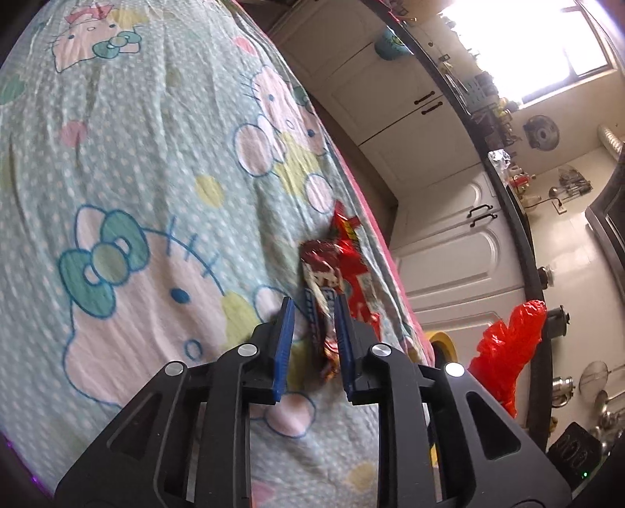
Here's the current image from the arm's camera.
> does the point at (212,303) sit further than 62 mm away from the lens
Yep.
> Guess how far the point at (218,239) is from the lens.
About 108 mm.
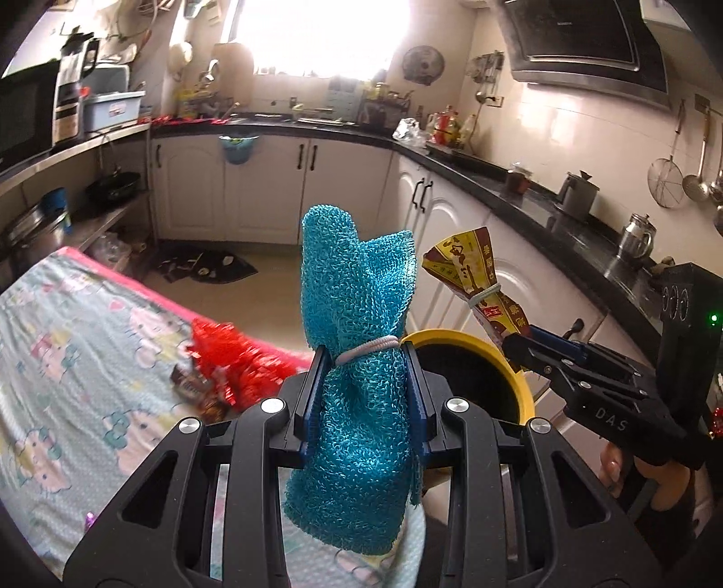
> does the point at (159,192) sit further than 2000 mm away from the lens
Nope.
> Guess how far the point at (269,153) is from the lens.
About 1175 mm.
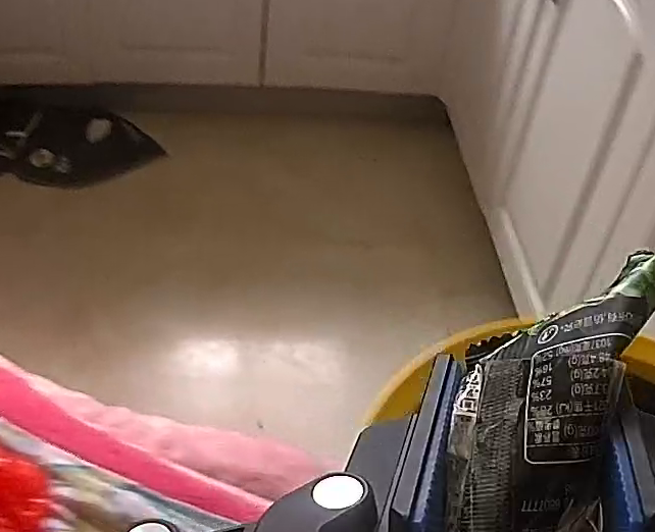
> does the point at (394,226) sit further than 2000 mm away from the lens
Nope.
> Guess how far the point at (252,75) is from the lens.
About 1402 mm.
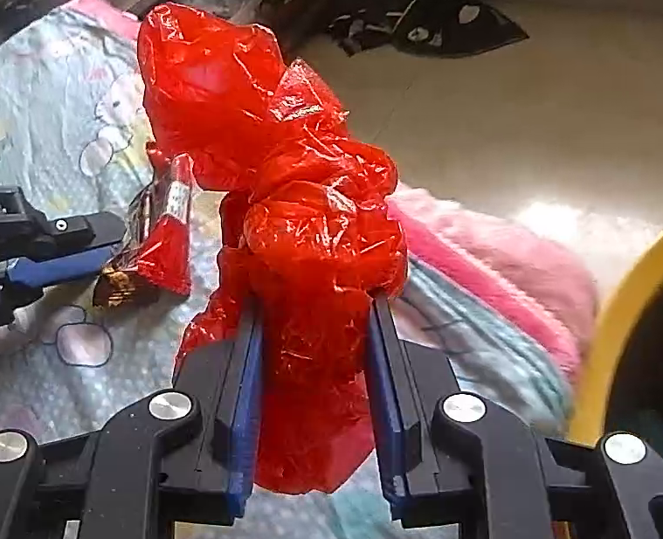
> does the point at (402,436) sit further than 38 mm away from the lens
Yep.
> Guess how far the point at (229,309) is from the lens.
About 113 mm.
